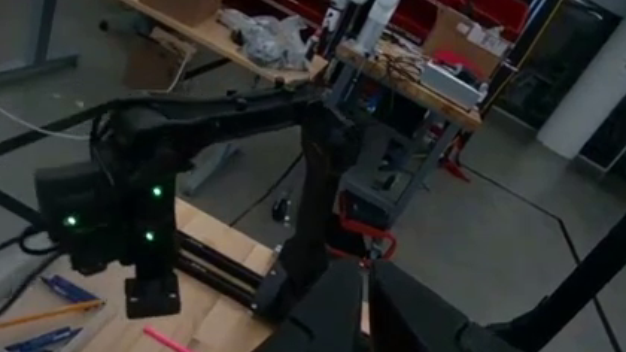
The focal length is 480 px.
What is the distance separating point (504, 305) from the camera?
3031 millimetres

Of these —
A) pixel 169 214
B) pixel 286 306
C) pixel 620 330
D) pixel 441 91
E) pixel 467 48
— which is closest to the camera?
pixel 169 214

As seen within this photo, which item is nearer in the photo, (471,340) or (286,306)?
(471,340)

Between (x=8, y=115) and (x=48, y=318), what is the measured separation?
222.6 centimetres

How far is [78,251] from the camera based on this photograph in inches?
19.47

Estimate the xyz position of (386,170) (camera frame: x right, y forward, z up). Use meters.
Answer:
(0.502, 3.277, 0.031)

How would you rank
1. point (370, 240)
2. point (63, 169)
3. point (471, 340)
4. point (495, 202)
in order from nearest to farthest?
1. point (471, 340)
2. point (63, 169)
3. point (370, 240)
4. point (495, 202)

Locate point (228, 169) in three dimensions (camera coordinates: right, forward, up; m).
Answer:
(-0.521, 3.018, 0.037)

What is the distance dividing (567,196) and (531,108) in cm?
123.7

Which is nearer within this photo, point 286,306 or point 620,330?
point 286,306

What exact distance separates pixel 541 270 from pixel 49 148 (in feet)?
11.413

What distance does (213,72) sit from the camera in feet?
13.154

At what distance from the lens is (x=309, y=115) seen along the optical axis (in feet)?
1.931

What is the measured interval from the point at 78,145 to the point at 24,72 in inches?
26.41

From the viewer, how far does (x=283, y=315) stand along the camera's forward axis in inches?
33.23

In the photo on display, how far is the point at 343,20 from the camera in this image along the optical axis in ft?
7.814

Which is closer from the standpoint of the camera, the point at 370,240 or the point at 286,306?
the point at 286,306

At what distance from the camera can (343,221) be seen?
8.191 ft

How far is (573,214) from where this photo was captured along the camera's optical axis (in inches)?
204.96

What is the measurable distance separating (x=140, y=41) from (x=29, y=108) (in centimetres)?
87.0

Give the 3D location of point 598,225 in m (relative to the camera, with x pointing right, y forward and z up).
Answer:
(3.157, 5.204, -0.554)

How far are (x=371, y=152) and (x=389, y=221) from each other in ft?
2.795

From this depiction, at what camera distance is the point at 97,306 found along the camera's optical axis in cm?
71.8
